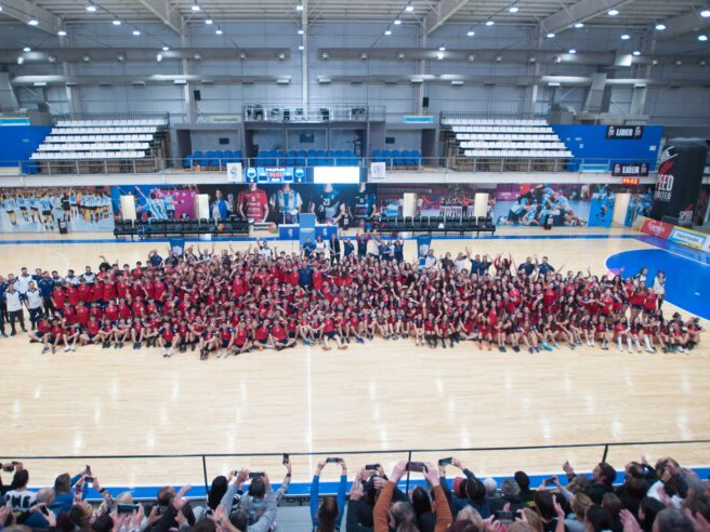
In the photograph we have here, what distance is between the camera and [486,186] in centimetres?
2750

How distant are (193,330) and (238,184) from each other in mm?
16032

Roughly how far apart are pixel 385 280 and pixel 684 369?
25.8ft

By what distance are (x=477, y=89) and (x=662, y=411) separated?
90.0 ft

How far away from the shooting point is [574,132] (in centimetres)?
2881

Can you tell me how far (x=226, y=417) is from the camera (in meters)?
8.90

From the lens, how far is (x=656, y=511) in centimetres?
420

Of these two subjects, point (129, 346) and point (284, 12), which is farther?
point (284, 12)

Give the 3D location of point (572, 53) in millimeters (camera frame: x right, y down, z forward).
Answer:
(13678, -13439, 29122)

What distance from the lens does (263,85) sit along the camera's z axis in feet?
99.7

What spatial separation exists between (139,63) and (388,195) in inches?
742

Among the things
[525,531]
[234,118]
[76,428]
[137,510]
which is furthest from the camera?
[234,118]

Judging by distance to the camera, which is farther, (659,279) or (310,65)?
(310,65)

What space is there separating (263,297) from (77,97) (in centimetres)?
2589

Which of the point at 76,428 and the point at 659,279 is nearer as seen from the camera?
the point at 76,428

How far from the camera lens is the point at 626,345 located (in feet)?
41.7

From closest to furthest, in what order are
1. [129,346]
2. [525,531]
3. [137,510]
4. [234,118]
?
[525,531], [137,510], [129,346], [234,118]

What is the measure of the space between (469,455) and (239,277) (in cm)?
835

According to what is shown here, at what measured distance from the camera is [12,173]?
78.5 feet

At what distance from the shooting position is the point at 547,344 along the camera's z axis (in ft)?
41.5

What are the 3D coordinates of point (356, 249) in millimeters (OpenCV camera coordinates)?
(55, -769, 20768)

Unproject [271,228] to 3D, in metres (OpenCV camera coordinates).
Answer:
(-4.90, -2.17, 26.11)

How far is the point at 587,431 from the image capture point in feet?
29.1
